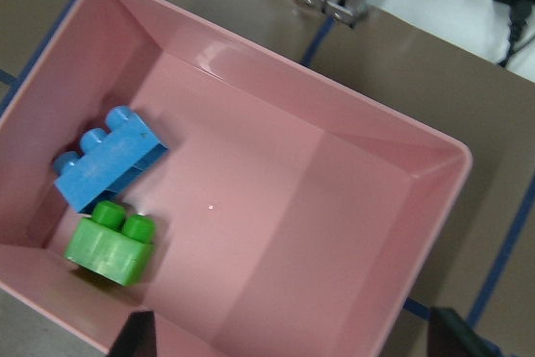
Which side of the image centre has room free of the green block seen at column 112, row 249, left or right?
Right
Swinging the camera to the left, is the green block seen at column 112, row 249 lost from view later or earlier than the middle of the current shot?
Later
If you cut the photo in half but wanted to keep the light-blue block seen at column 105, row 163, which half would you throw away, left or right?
Right
